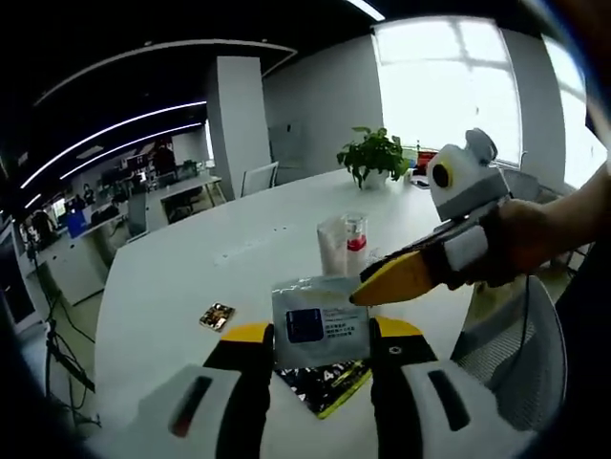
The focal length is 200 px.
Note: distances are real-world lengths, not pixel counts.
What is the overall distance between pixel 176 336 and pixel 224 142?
273.4 cm

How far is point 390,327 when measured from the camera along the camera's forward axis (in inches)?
3.49

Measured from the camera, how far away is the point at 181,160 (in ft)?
15.131

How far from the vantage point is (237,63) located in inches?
82.09

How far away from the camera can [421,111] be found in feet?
5.879

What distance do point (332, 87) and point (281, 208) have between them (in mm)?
2521

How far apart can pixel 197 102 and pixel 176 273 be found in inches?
198.22

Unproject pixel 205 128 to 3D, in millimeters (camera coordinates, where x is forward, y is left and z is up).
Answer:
(4820, 3049, 2934)

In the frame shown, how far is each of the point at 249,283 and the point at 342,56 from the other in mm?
3112

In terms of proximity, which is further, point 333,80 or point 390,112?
point 333,80

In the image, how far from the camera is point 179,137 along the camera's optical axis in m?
4.407

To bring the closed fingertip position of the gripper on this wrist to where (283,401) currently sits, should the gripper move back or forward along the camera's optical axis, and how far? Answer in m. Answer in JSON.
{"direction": "forward", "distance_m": 0.073}

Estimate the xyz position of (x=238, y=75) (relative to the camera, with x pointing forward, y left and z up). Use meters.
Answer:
(2.180, 1.046, 2.249)

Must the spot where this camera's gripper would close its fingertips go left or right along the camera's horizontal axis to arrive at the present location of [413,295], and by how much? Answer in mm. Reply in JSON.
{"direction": "right", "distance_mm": 70}

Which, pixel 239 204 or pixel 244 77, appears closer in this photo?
pixel 239 204

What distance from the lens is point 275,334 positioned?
11.8cm

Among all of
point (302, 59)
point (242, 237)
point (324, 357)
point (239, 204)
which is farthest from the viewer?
point (302, 59)

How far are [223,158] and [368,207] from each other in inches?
99.66

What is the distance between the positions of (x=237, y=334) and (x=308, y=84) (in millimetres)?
3481

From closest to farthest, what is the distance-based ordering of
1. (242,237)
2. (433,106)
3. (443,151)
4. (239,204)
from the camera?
(443,151) → (242,237) → (239,204) → (433,106)

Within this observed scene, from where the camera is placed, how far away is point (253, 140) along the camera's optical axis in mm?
2736

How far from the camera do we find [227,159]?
2558 millimetres

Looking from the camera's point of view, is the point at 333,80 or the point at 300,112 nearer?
the point at 333,80

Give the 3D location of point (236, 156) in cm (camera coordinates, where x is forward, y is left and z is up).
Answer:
(263.2, 105.3, 103.8)

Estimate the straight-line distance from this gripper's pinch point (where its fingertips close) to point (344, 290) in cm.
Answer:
3.0

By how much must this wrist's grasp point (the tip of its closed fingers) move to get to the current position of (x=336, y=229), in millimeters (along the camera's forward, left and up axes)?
(148, -39, 50)

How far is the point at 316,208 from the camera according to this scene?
2.795 ft
